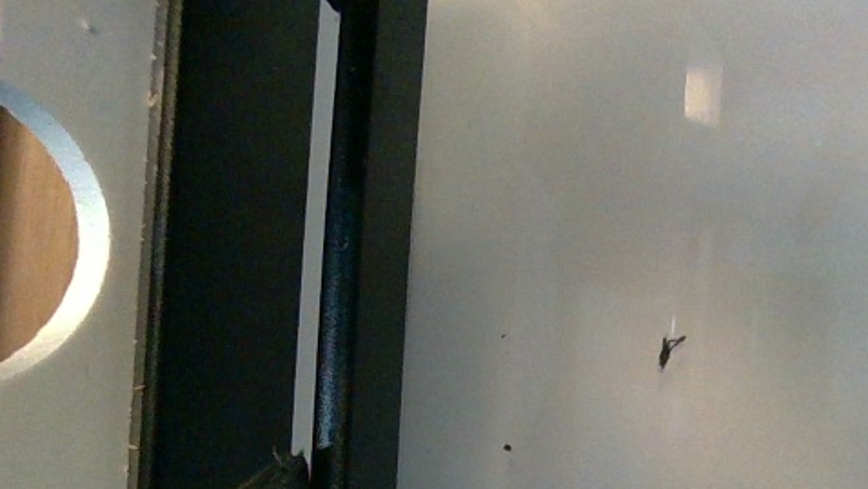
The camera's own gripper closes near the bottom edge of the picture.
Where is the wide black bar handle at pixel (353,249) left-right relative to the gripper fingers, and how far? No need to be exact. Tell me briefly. Estimate: 3 cm to the left.
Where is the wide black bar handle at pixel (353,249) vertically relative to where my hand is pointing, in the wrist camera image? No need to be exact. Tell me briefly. Just 3 cm up.
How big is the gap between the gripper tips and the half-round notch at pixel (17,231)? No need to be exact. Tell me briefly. About 19 cm from the half-round notch at pixel (17,231).
